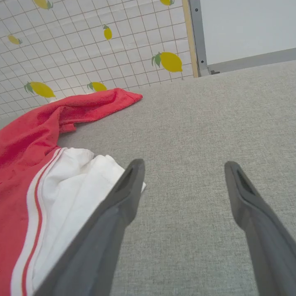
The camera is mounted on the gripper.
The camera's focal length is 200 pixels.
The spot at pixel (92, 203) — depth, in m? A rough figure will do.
The camera is 0.20 m from the spot at pixel (92, 203).
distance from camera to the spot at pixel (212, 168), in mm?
Looks like 196 mm.
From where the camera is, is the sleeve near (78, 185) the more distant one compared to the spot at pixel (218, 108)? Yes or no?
no
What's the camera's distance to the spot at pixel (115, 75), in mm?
892 mm from the camera.
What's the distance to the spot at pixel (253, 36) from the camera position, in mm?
About 872 mm from the camera.
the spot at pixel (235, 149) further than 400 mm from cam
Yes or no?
no
